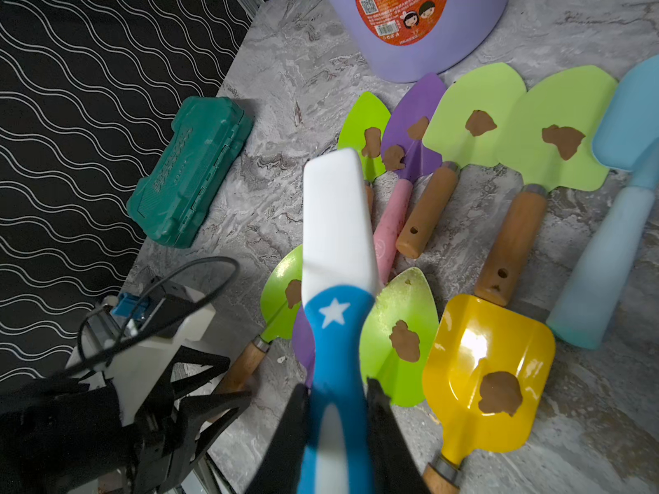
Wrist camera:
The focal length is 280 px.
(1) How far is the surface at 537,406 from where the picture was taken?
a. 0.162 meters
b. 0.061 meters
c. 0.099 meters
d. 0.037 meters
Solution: a
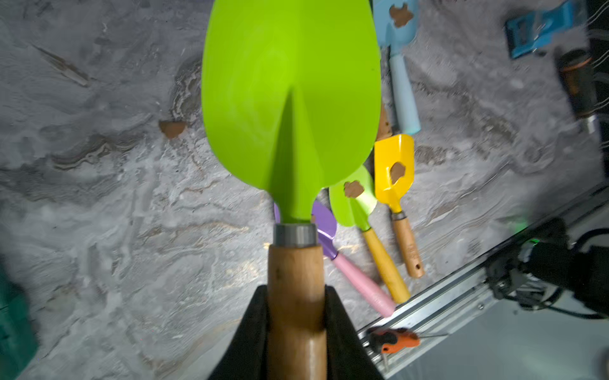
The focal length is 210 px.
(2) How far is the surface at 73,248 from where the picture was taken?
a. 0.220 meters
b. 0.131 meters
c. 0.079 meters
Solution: a
